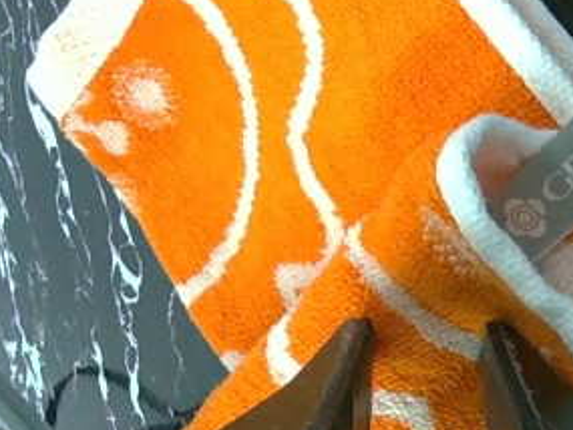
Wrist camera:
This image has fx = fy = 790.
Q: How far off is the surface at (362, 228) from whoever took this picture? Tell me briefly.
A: The depth at the surface at (362, 228) is 0.146 m.
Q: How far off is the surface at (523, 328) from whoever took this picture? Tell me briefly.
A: The depth at the surface at (523, 328) is 0.123 m.
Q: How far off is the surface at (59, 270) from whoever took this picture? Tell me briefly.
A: The depth at the surface at (59, 270) is 0.375 m.
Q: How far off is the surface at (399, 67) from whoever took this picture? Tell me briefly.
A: The depth at the surface at (399, 67) is 0.143 m.
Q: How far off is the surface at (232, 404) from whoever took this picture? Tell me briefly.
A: The depth at the surface at (232, 404) is 0.167 m.
